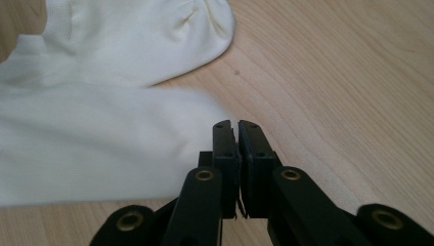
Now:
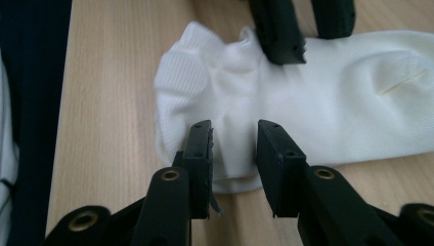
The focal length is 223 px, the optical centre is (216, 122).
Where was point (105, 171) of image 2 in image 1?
out of view
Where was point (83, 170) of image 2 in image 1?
out of view
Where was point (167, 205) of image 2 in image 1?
on the gripper
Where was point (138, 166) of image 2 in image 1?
out of view
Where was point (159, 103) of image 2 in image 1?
out of view
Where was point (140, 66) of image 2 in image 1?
out of view
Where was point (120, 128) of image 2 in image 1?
out of view
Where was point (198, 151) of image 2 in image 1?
on the gripper
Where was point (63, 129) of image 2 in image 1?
out of view
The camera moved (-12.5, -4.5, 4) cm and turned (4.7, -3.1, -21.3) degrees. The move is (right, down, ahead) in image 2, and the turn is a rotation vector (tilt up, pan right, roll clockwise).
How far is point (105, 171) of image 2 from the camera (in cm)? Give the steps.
In image 1: out of view, so can't triangulate
Estimated depth ≈ 11.1 cm
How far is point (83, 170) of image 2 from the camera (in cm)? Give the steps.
In image 1: out of view, so can't triangulate
Estimated depth ≈ 11.1 cm
